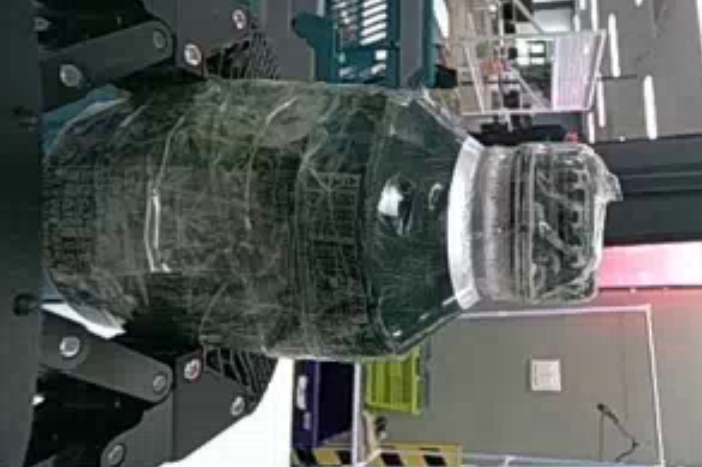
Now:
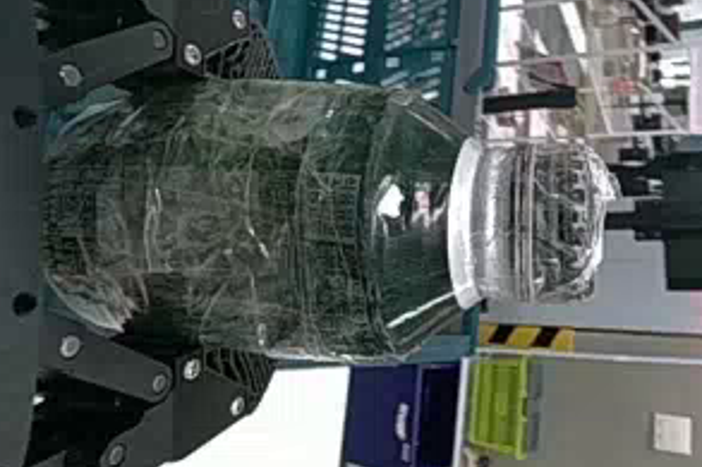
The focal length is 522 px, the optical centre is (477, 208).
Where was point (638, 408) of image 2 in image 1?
[517, 356]
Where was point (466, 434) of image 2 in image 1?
[363, 398]
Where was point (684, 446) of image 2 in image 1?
[555, 384]
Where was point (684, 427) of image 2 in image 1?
[554, 368]
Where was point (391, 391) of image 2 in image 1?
hidden
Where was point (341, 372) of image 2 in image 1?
hidden
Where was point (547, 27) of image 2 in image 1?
hidden
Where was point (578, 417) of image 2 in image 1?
[464, 371]
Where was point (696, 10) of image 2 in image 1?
out of view
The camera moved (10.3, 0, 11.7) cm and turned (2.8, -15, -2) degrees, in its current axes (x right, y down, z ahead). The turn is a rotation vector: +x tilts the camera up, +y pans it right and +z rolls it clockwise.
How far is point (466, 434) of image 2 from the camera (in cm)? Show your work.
Match in image 1: (363, 398)
Lens distortion: small
Corrected for the turn = (363, 398) rotated by (-2.8, 15, 2) degrees = (494, 421)
Parallax in x = 494 - 466 = 28 px
Pixels from centre = 494 - 477 = 17 px
Depth = (focal length * move right - pixels from centre * move ahead) / parallax = (522 * 10.3 - 17 * 11.7) / 28 = (5376.6 - 198.9) / 28 = 5177.7 / 28 = 184.9 cm
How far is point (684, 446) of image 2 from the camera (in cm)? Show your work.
Match in image 1: (555, 384)
Lens distortion: small
Corrected for the turn = (555, 384) rotated by (-2.8, 15, 2) degrees = (699, 433)
Parallax in x = 699 - 684 = 15 px
Pixels from centre = 699 - 477 = 222 px
Depth = (focal length * move right - pixels from centre * move ahead) / parallax = (522 * 10.3 - 222 * 11.7) / 15 = (5376.6 - 2597.4) / 15 = 2779.2 / 15 = 185.3 cm
